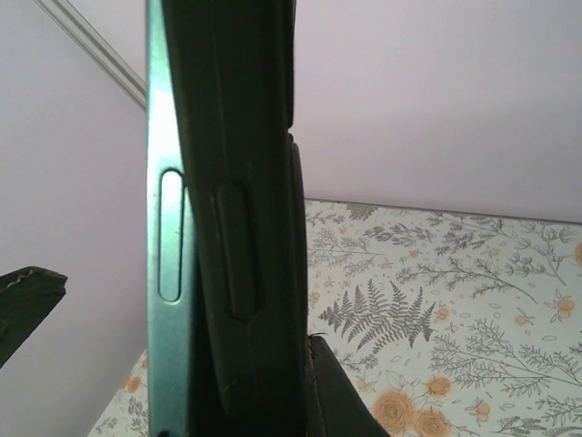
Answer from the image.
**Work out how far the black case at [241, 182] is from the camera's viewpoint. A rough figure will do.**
4 centimetres

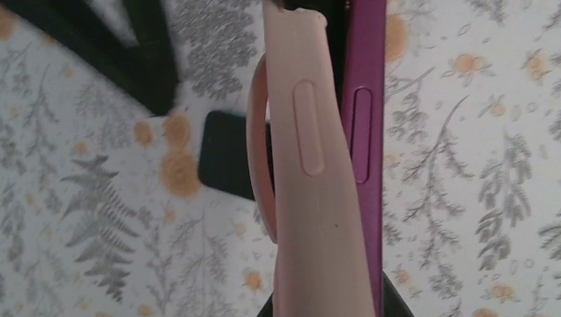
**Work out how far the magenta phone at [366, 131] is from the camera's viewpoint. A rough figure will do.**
6 centimetres

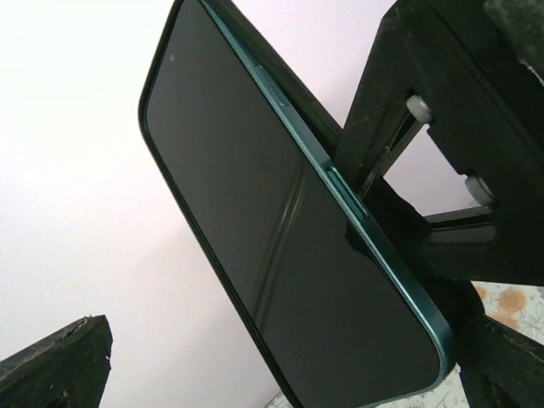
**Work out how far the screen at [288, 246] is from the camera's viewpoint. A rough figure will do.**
12 centimetres

